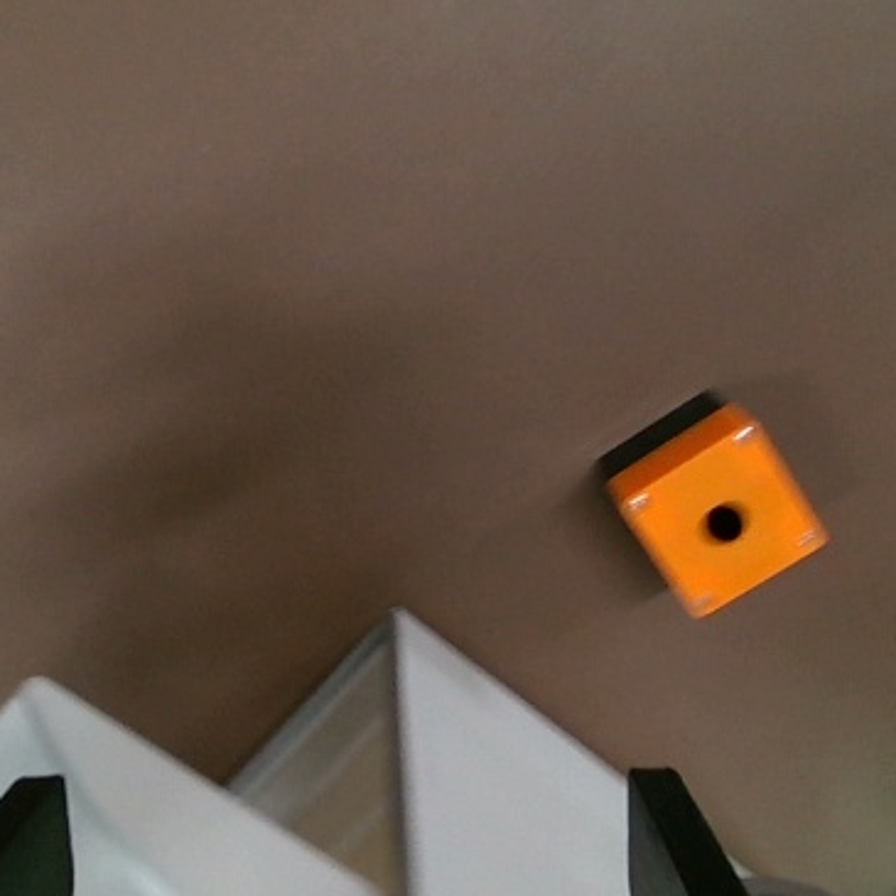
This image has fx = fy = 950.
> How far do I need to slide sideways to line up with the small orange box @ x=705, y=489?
Right 0.154 meters
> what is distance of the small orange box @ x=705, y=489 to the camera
Approximately 0.456 meters
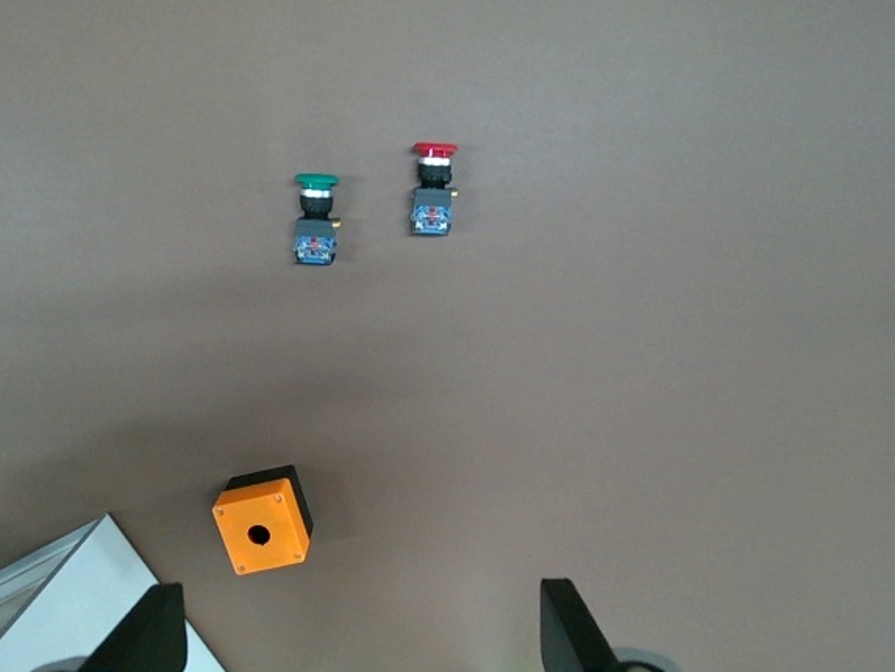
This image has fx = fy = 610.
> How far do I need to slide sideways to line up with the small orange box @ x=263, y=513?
Left 0.120 meters
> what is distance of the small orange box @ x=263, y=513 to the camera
Approximately 0.578 meters
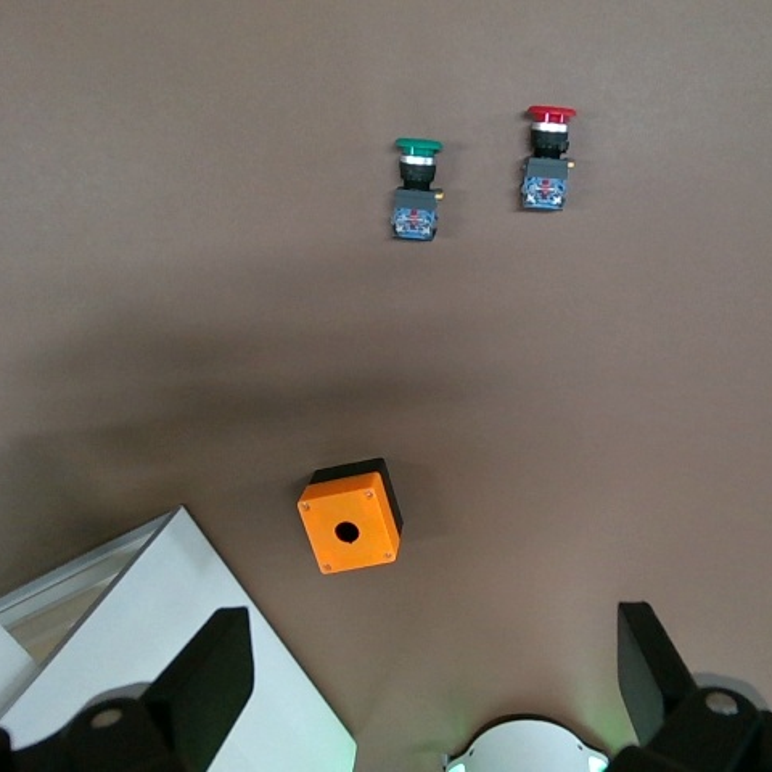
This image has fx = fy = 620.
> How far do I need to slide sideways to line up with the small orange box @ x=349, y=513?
Left 0.098 meters
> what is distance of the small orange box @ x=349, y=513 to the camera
Approximately 0.554 meters
